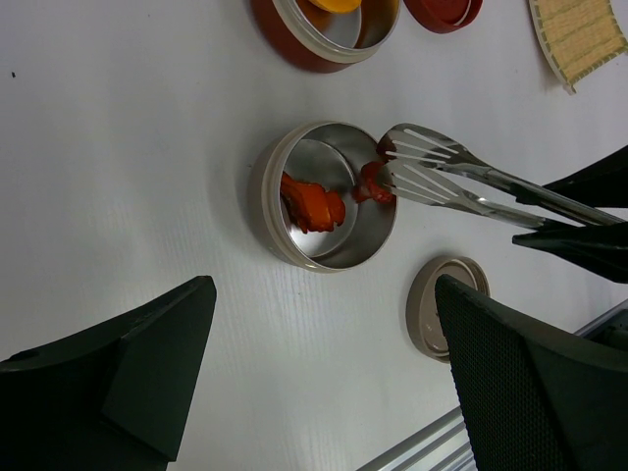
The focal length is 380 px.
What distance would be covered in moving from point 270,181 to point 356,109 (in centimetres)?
13.5

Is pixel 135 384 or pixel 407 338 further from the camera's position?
pixel 407 338

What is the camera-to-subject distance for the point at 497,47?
1.505 feet

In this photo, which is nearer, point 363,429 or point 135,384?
point 135,384

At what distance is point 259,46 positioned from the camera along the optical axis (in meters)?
0.299

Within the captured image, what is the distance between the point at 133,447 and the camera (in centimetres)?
8.9

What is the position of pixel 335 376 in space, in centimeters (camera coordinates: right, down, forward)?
(1.5, 12.9, 35.2)

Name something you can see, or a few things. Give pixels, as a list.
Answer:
- steel lunch box tin (294, 240)
- orange ball (335, 5)

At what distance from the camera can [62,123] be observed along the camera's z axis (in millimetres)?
233

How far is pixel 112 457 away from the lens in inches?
3.22

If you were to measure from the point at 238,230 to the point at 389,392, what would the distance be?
231 mm

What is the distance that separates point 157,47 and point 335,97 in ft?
0.484

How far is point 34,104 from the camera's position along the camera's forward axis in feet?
0.740

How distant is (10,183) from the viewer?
0.221 m

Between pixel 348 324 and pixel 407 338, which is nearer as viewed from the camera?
pixel 348 324

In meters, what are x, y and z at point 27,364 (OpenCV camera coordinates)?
(-0.050, 0.022, 0.066)

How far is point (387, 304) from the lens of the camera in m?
0.383

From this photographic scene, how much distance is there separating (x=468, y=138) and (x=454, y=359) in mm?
367
